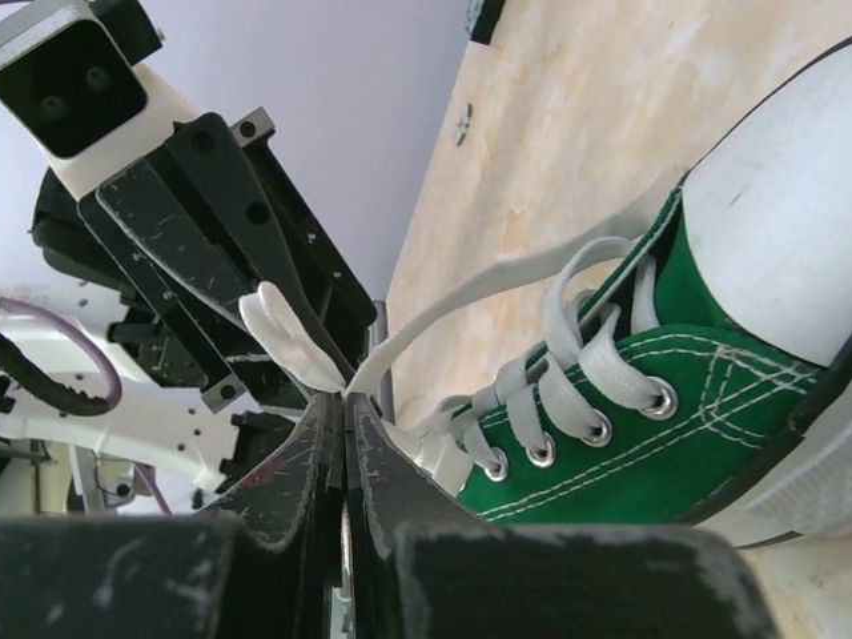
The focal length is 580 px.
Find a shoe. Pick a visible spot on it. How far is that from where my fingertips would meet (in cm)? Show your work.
Where the fingertips would meet: pixel (344, 403), depth ≈ 14.9 cm
Shoe: pixel (710, 402), depth ≈ 11.9 cm
Forward = object depth − fingertip depth = 11.9 − 14.9 = -3.0 cm
Right of the fingertips ≈ 7.7 cm
Down from the fingertips ≈ -0.4 cm
Straight-line distance = √(forward² + right² + down²) = √((-3.0)² + 7.7² + (-0.4)²) = 8.3 cm
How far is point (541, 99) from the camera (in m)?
0.359
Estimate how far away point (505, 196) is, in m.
0.387
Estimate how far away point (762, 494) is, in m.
0.121
